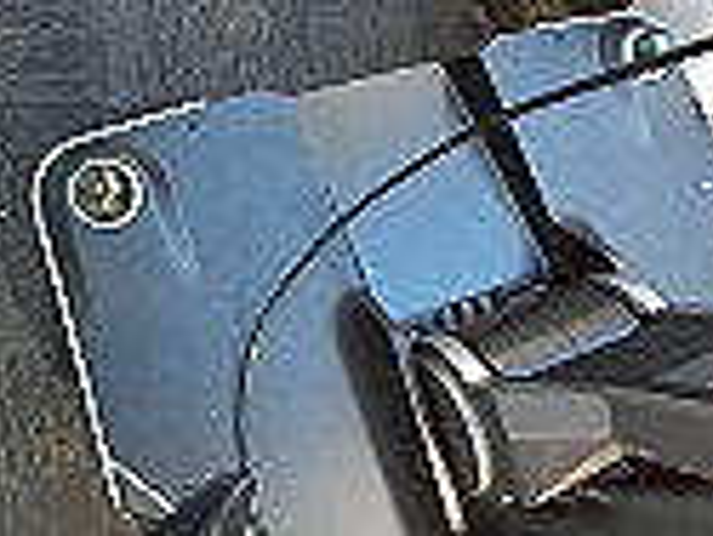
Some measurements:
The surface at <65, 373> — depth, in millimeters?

roughly 616 millimeters

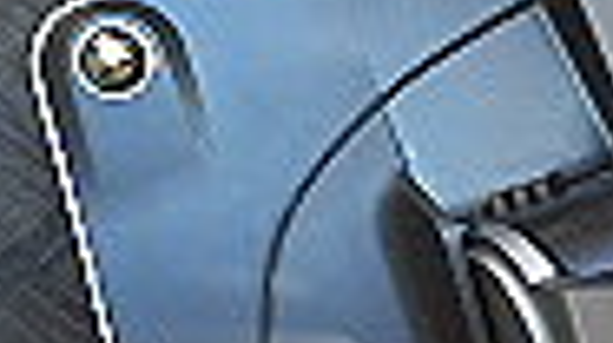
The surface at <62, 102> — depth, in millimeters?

roughly 395 millimeters

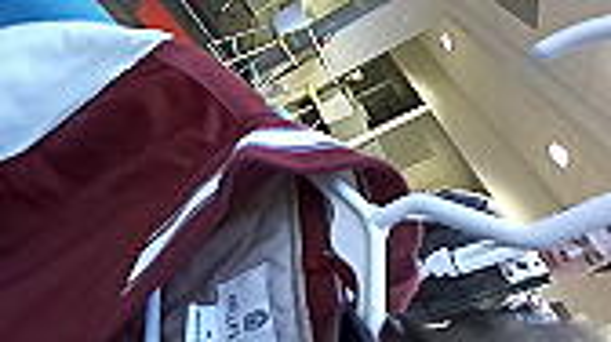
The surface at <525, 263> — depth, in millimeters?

roughly 811 millimeters

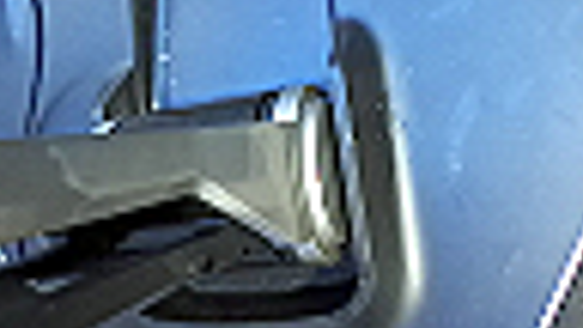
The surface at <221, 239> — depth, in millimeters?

roughly 288 millimeters

